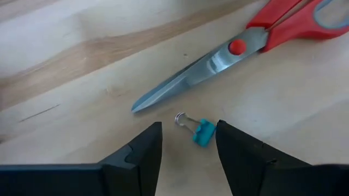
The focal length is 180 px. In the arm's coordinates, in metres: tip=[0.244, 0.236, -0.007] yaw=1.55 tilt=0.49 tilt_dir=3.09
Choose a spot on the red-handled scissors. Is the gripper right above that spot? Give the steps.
Red-handled scissors: at (218, 60)
Going straight down, the gripper lands at: (190, 130)
Error right in the image ~ 0.019 m
Error up in the image ~ 0.046 m
Image right, in the arm's axes = (cos(yaw), sin(yaw)) = (cos(1.55), sin(1.55)) = (0.021, 1.000)
Image up, in the arm's axes = (-sin(yaw), cos(yaw)) = (-1.000, 0.021)
Move = error right * image right + error up * image up = 0.019 * (0.021, 1.000) + 0.046 * (-1.000, 0.021) = (-0.046, 0.020) m
Goal = tip + move = (0.244, 0.236) + (-0.046, 0.020) = (0.198, 0.256) m
Length of the move = sqrt((-0.046)**2 + 0.020**2) = 0.050 m
Lined up (within 0.02 m)? 0.050 >= 0.02, so no
